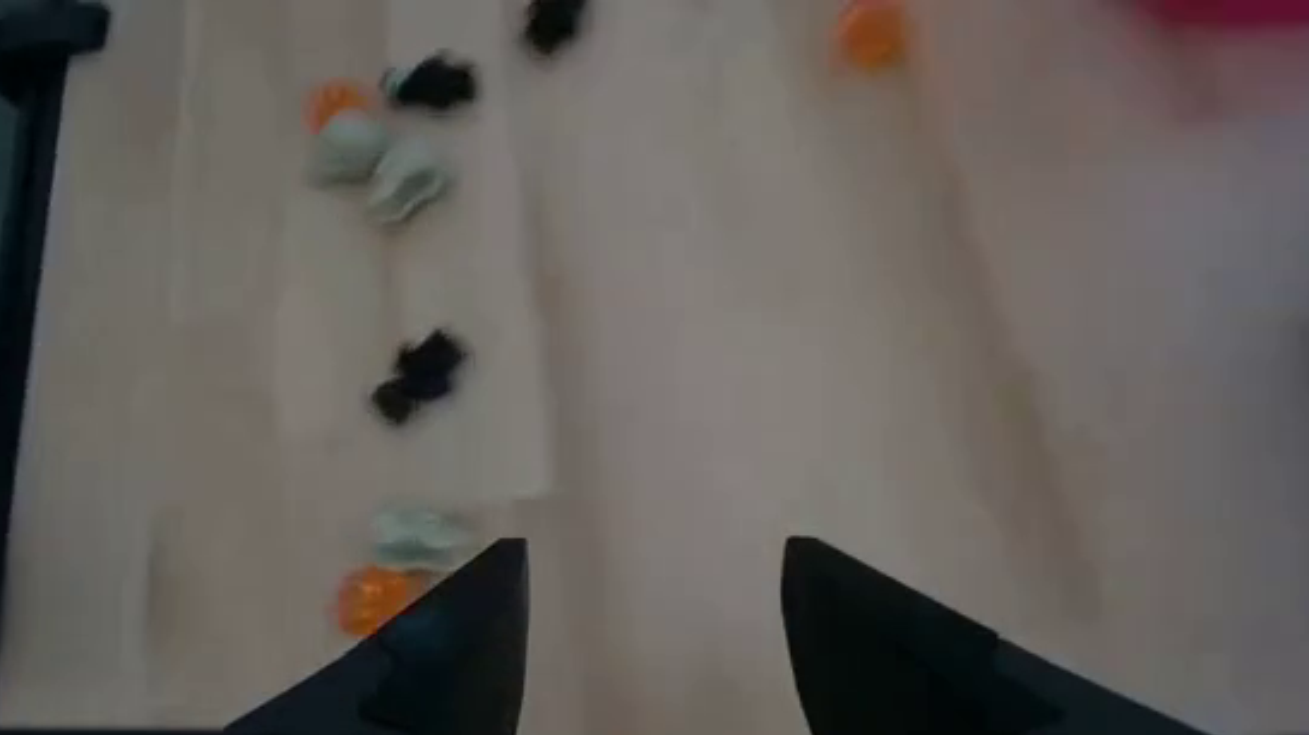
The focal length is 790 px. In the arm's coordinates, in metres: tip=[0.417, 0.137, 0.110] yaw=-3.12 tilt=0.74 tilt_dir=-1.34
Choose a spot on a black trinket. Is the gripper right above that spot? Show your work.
Black trinket: at (421, 373)
Going straight down, the gripper lands at: (697, 648)
Offset right in the picture ≈ -0.083 m
Offset up in the picture ≈ 0.087 m
Picture right, in the arm's axes = (cos(yaw), sin(yaw)) = (cos(-3.12), sin(-3.12)) = (-1.000, -0.022)
Picture up, in the arm's axes = (-sin(yaw), cos(yaw)) = (0.022, -1.000)
Move = offset right × picture right + offset up × picture up = -0.083 × (-1.000, -0.022) + 0.087 × (0.022, -1.000) = (0.085, -0.085) m
Goal = tip + move = (0.417, 0.137) + (0.085, -0.085) = (0.502, 0.052) m
Length of the move = √(0.085² + (-0.085)²) = 0.120 m
Lined up (within 0.02 m)? 0.120 ≥ 0.02, so no
